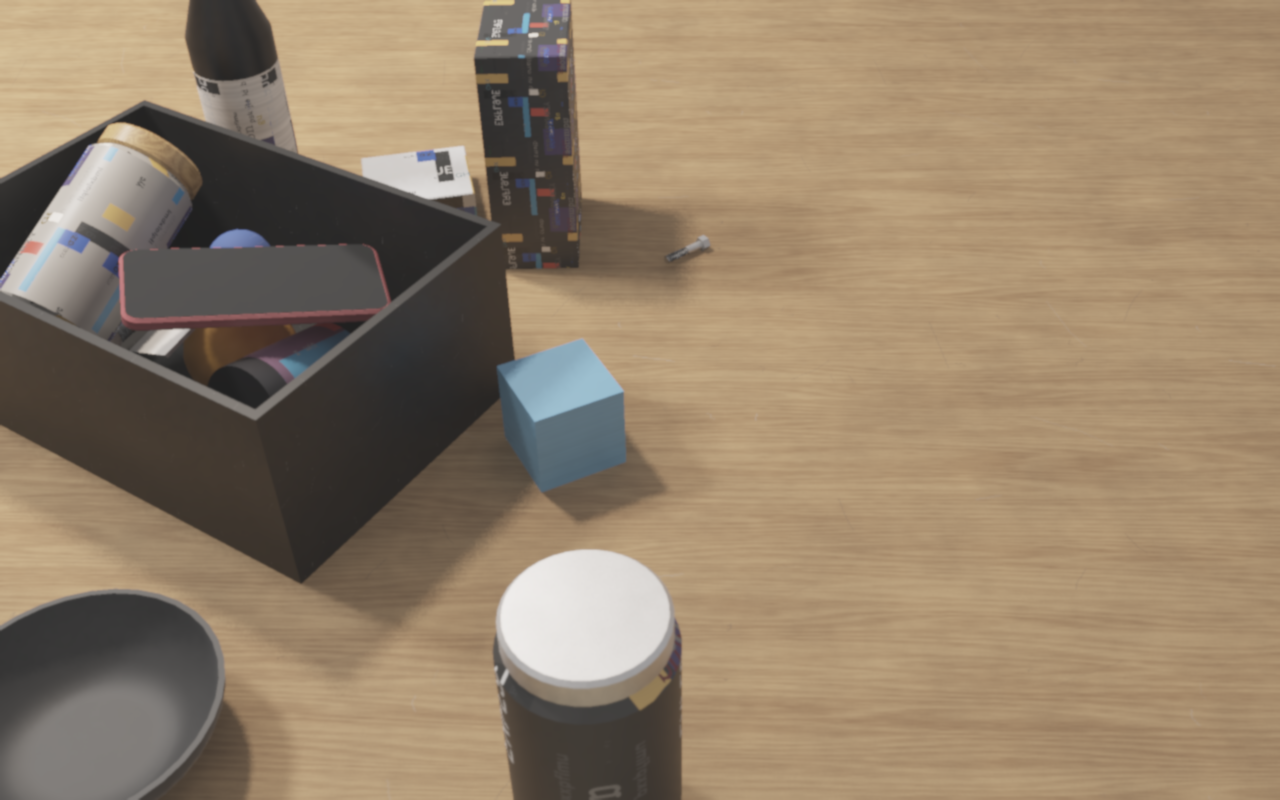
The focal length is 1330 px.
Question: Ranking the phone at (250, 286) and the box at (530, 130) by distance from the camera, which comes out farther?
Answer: box

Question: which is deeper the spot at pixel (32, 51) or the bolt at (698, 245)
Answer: spot at pixel (32, 51)

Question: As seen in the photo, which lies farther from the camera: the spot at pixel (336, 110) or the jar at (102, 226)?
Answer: spot at pixel (336, 110)

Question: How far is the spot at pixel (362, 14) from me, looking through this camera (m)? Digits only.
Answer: 1.272

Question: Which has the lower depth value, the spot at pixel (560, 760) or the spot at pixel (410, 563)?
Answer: spot at pixel (560, 760)

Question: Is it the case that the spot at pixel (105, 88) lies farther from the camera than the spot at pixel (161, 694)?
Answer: yes

